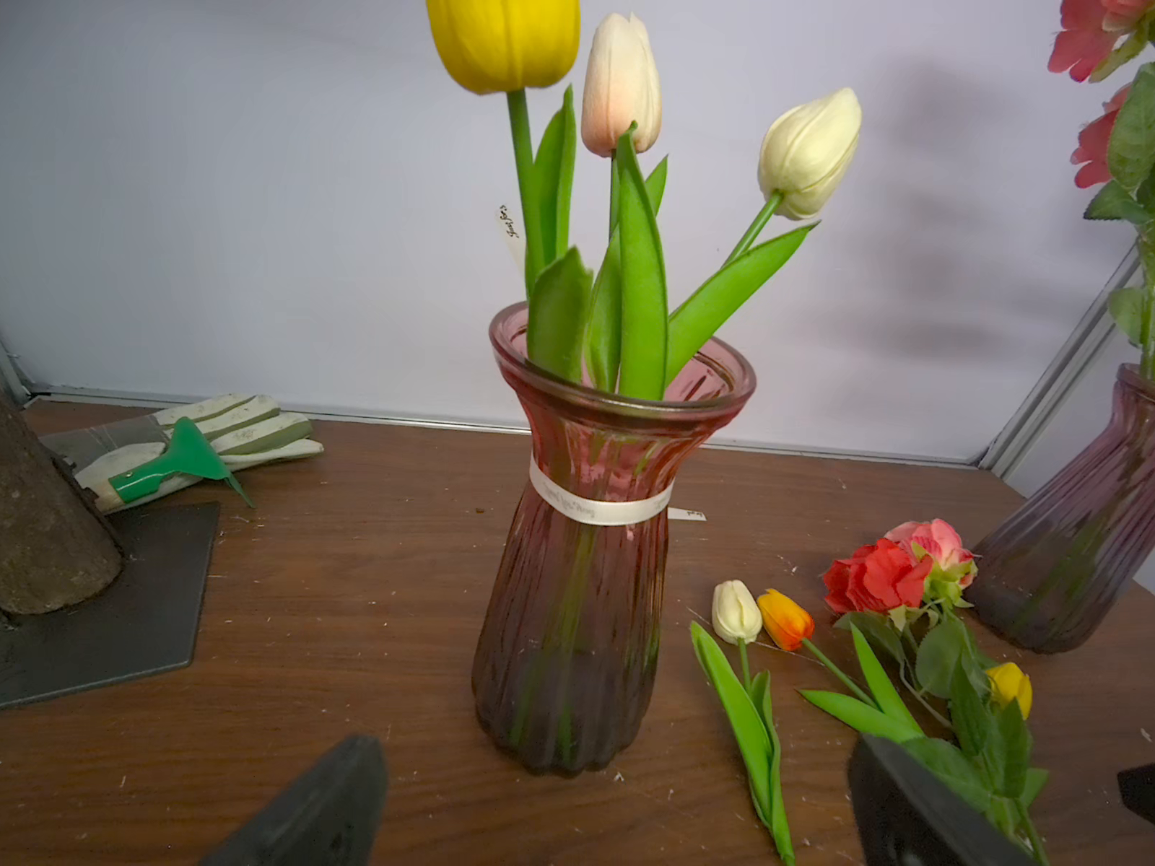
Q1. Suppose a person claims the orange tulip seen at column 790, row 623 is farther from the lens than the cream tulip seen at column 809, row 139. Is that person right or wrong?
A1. right

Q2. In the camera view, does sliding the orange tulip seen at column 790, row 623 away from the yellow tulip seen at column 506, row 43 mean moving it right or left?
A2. right

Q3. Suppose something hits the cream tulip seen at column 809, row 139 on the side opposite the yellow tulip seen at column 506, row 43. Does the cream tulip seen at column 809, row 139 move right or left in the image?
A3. left

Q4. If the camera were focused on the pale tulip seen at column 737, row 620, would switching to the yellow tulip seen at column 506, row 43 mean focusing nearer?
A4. yes

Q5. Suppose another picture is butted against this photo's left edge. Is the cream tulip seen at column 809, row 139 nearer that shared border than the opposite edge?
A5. no

